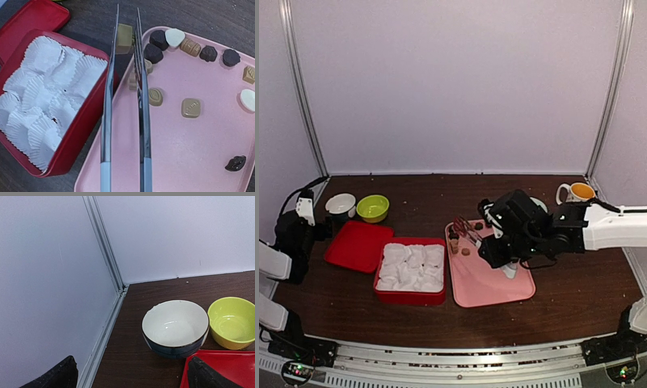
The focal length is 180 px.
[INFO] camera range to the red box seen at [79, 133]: 218 mm.
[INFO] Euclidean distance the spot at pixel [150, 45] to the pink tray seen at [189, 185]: 208 mm.
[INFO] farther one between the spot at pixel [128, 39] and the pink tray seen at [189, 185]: The pink tray seen at [189, 185].
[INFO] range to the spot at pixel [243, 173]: 193 mm.
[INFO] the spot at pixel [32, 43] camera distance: 286 mm.
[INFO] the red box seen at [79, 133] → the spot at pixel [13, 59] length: 184 mm.
